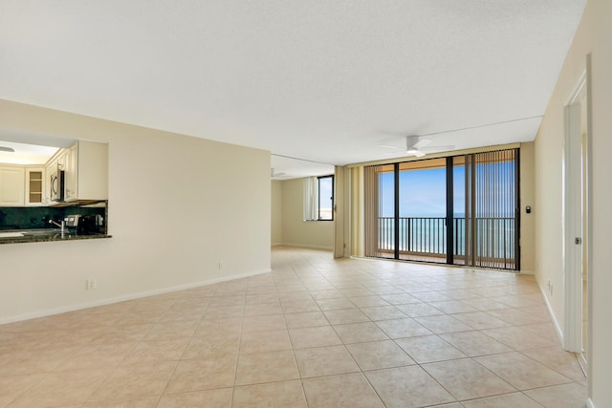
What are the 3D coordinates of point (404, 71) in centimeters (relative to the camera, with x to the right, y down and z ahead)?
(86, -116, 262)

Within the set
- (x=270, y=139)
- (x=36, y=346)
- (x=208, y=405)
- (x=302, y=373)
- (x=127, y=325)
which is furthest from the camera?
(x=270, y=139)

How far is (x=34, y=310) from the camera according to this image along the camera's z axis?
3393 mm

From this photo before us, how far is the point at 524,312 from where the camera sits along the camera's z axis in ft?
11.3

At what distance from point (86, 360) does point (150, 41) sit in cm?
251

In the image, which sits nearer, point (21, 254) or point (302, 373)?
point (302, 373)

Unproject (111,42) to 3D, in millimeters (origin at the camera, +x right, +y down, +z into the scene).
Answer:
(-1412, -1172, 2182)

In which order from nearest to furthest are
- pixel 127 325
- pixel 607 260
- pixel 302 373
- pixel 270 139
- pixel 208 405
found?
pixel 607 260, pixel 208 405, pixel 302 373, pixel 127 325, pixel 270 139

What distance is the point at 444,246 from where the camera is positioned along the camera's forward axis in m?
7.51

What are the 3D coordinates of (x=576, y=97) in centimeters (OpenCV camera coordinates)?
(203, -80, 226)

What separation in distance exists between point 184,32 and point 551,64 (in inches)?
116

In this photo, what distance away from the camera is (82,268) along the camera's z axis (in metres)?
3.72

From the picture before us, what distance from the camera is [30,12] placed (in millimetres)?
1860

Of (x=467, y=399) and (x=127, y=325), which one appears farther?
(x=127, y=325)

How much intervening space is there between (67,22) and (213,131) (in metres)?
2.56

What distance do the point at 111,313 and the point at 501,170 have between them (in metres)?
6.64

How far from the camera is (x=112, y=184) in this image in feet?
12.9

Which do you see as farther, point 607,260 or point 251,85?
point 251,85

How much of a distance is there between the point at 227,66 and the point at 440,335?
310cm

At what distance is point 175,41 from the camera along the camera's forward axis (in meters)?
2.17

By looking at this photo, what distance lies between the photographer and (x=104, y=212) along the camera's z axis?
13.4ft

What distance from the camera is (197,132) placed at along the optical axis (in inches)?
179

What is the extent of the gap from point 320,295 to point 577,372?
2.70m
